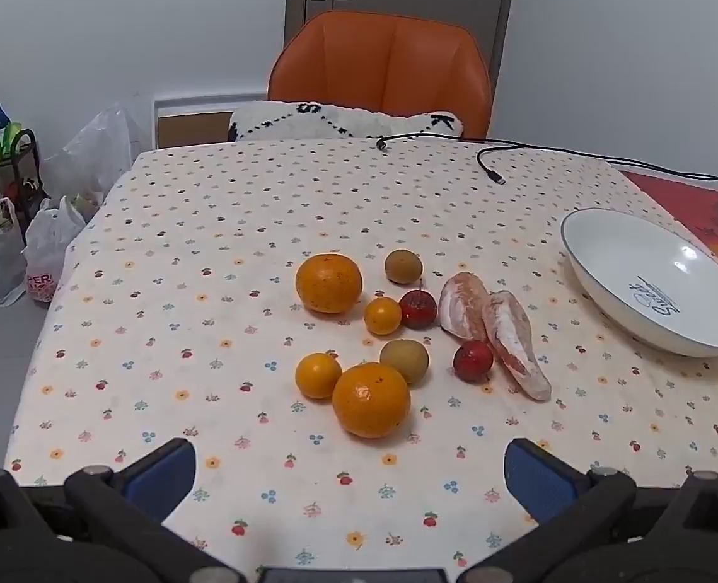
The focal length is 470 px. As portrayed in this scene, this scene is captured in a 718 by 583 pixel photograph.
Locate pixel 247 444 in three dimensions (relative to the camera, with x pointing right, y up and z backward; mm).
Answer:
(-57, -77, -227)

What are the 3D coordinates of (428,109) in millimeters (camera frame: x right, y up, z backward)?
(152, 403, -973)

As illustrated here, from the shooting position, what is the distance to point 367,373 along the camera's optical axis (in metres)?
0.230

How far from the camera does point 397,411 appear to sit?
0.225 meters

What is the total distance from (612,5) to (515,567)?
158.8cm

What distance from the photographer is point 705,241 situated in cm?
52.3

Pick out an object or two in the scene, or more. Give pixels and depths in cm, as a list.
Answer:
- peeled pomelo segments (490,324): 28.3 cm
- brown round fruit (404,360): 25.9 cm
- tabletop (230,213): 41.8 cm
- large orange (372,399): 22.2 cm

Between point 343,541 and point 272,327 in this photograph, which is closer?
point 343,541

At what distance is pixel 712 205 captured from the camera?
0.668 meters

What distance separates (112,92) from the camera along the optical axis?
149.3cm

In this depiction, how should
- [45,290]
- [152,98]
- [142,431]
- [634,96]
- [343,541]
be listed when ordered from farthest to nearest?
[152,98]
[45,290]
[634,96]
[142,431]
[343,541]

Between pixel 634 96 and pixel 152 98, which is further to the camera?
pixel 152 98

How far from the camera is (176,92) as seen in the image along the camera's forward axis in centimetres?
157.4

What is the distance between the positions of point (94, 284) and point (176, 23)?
5.051 ft

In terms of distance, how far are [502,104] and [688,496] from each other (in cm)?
199.1

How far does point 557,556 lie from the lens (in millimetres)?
61

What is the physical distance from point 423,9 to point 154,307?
1.745 m

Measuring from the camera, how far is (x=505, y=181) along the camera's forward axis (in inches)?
21.43
